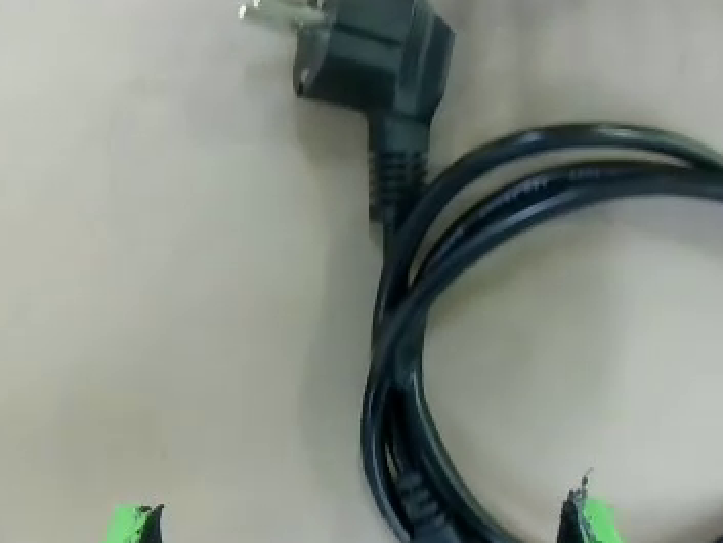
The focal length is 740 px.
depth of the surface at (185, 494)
20.2 centimetres

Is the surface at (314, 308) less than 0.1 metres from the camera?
No

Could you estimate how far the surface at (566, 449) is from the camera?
20.6 centimetres

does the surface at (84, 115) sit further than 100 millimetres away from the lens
Yes

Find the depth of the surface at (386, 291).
19.3 centimetres

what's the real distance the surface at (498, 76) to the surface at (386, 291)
7.0 centimetres

